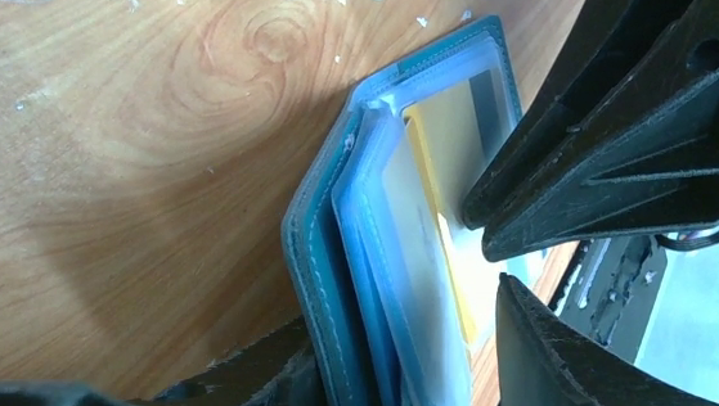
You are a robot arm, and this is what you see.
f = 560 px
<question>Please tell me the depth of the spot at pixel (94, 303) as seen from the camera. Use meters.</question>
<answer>0.109 meters.</answer>
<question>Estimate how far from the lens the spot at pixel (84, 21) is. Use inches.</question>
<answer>4.2 inches.</answer>
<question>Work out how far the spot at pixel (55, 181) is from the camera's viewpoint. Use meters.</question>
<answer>0.104 meters.</answer>
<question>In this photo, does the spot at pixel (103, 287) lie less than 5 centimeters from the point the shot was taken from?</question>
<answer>No.</answer>
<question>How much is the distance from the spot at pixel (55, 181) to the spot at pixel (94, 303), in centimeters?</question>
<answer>2.3 centimeters.</answer>
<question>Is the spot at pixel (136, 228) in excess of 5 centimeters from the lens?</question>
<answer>Yes.</answer>
